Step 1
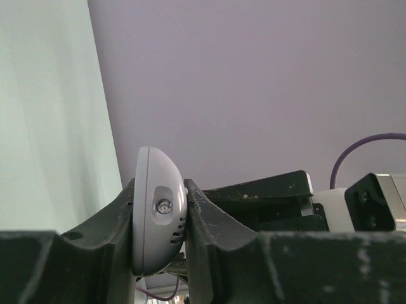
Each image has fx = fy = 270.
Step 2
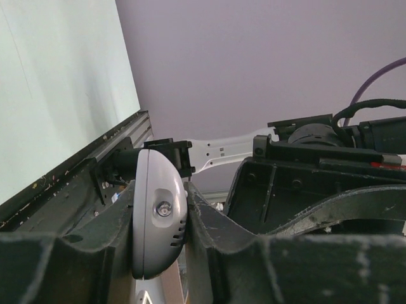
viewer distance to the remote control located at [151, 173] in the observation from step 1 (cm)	10.1
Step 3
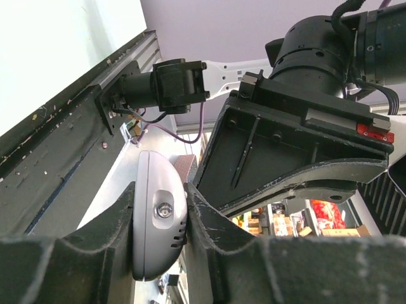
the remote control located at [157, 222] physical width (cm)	1.8
